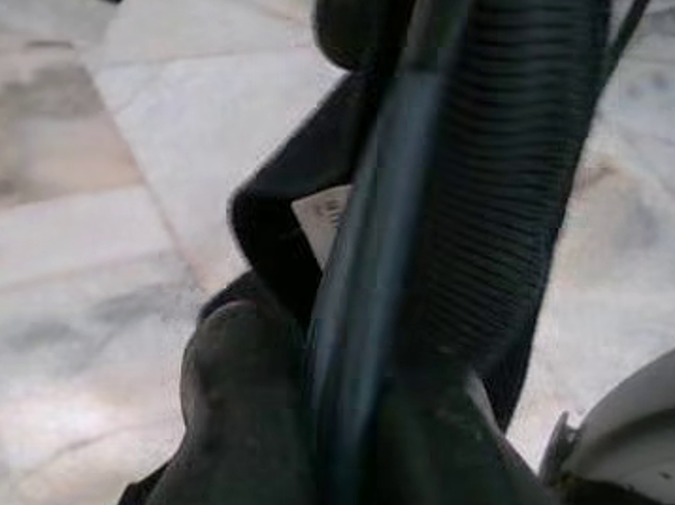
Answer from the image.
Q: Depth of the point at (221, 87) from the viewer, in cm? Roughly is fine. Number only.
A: 112
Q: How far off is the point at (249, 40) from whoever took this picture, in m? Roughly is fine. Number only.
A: 1.19
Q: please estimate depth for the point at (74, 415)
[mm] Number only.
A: 818
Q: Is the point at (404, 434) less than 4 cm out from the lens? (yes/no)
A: no
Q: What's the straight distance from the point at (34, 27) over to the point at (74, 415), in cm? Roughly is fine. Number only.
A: 65
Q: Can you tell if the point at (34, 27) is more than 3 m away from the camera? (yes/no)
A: no
